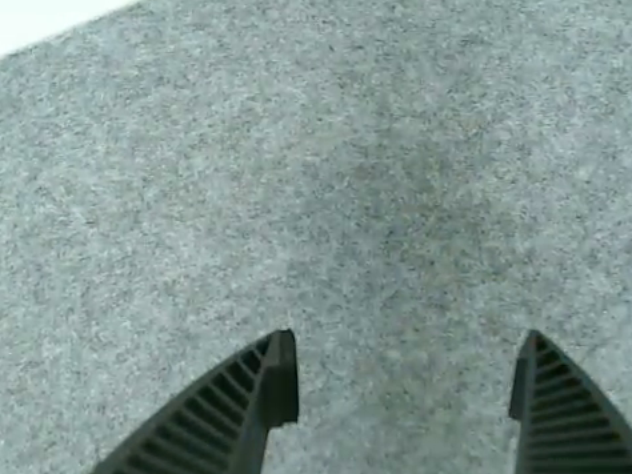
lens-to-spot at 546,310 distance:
26.1 centimeters.
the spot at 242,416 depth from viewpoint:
10.4 centimeters.
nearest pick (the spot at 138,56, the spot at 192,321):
The spot at 192,321.
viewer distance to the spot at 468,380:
25.5 centimeters.
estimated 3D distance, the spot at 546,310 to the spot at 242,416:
19.4 centimeters.
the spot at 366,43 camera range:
30.6 centimeters.
